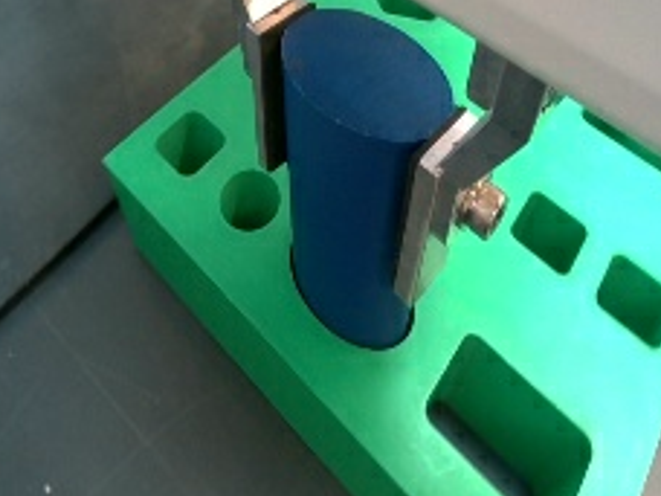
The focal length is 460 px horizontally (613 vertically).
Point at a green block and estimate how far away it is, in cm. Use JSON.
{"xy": [505, 445], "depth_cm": 19.7}
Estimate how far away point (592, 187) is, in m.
0.210
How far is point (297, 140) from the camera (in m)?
0.127
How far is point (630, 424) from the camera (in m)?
0.163
